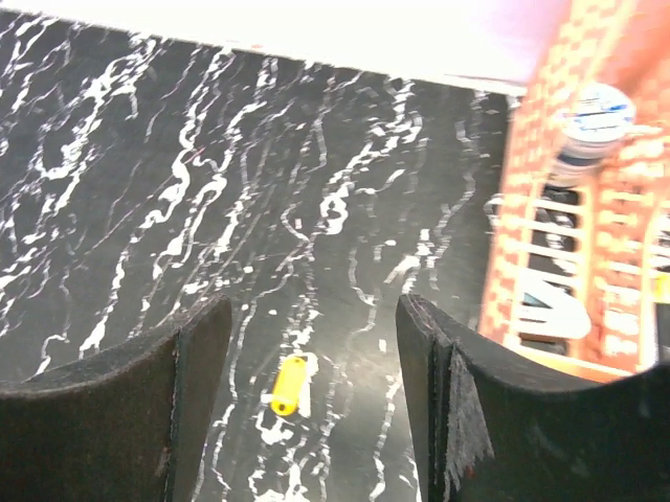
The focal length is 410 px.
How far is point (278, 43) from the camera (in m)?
0.480
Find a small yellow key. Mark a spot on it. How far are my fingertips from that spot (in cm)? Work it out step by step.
Where the fingertips would meet: at (313, 301), depth ≈ 14.9 cm
Small yellow key: at (291, 377), depth ≈ 34.7 cm
Forward = object depth − fingertip depth = 34.7 − 14.9 = 19.8 cm
Right of the fingertips ≈ -2.9 cm
Down from the fingertips ≈ 8.6 cm
Distance = √(forward² + right² + down²) = √(19.8² + (-2.9)² + 8.6²) = 21.8 cm
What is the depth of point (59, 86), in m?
0.491
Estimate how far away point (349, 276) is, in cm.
37.8
